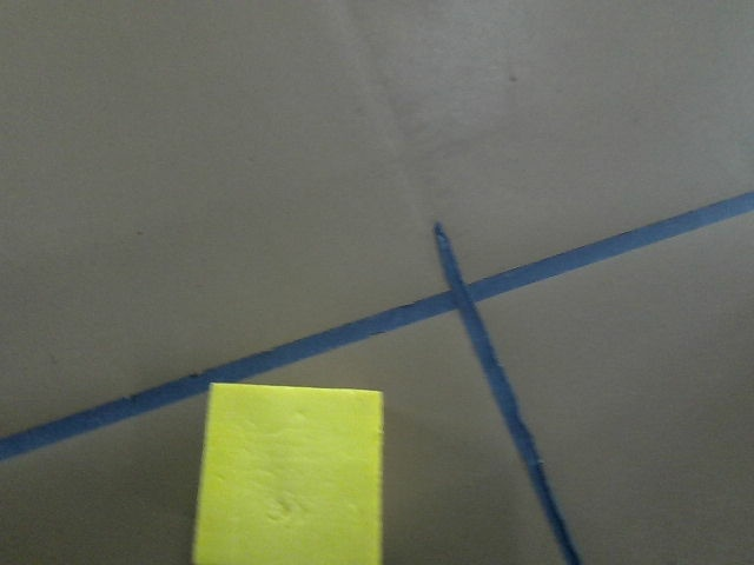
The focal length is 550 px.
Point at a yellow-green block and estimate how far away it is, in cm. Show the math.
Position in the image: (265, 444)
Edge pixels: (201, 474), (380, 475)
Size in pixels = sqrt((380 - 201)**2 + (475 - 474)**2) = 179 px
True size ~ 6.4 cm
Distance from the camera = focal length * true size / size in pixels = 550 * 6.4 / 179 = 19.7 cm
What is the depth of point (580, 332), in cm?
26.9
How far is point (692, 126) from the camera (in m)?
0.310
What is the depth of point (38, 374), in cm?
25.1
